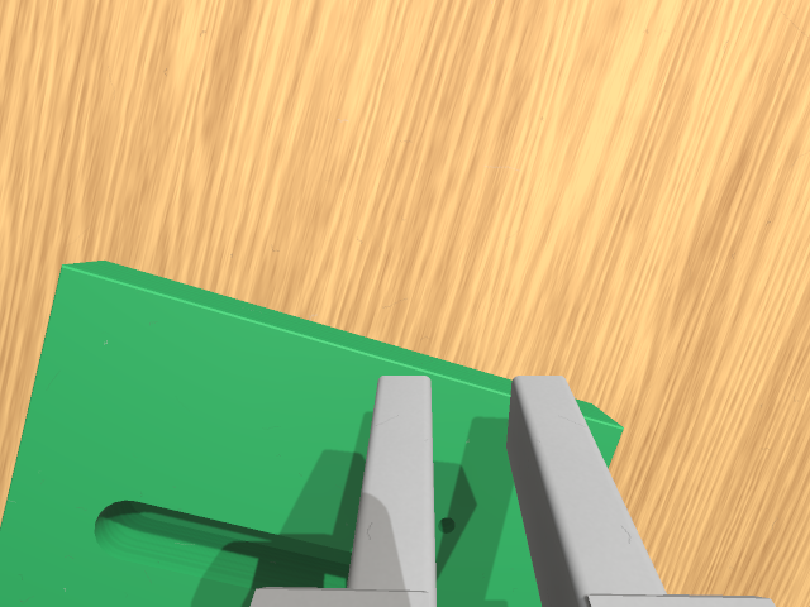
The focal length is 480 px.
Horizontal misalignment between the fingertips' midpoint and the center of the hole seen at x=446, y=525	4.0 centimetres
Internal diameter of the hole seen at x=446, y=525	0.5 centimetres
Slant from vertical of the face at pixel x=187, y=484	90 degrees
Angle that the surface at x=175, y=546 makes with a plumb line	0 degrees
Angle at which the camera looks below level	80 degrees
